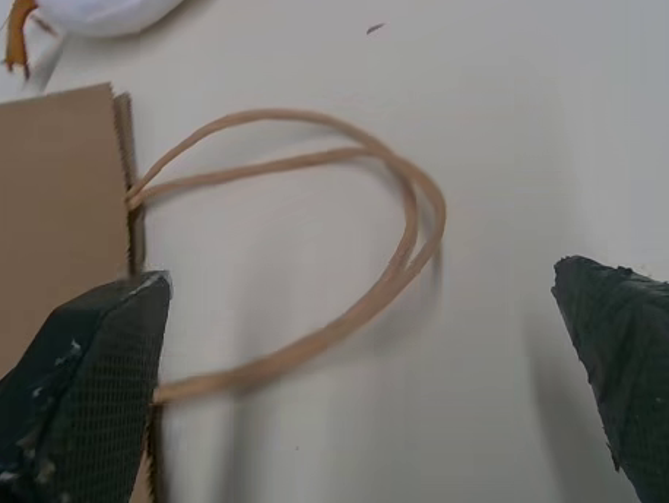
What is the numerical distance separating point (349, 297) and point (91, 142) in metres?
0.115

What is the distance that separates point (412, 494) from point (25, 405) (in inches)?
3.78

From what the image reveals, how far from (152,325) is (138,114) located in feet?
0.521

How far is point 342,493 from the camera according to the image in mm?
137

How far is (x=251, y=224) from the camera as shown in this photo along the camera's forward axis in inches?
7.29

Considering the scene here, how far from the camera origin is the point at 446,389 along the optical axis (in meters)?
0.141

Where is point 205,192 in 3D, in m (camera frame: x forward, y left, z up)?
(0.197, 0.044, 0.020)

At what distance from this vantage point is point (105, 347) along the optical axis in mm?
72

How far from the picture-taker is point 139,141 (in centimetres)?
21.9

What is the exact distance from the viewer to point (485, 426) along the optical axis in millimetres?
135

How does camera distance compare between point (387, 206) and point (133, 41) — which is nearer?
point (387, 206)

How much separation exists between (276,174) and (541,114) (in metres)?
0.085

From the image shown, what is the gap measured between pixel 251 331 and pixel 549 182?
0.094 meters

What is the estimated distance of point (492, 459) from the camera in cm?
13.1

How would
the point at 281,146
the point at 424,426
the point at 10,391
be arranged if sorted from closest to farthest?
the point at 10,391 → the point at 424,426 → the point at 281,146

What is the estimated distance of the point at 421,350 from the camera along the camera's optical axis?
5.84 inches

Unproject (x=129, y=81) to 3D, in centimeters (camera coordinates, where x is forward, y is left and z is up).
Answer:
(24.1, 8.7, 7.2)

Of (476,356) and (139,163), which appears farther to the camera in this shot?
(139,163)

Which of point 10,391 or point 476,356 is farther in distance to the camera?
point 476,356

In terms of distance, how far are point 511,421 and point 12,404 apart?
10.7 centimetres

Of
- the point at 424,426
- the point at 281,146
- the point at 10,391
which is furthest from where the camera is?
the point at 281,146

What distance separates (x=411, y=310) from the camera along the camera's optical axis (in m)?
0.154

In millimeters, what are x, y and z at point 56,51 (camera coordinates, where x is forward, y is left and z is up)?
(271, 133, 96)
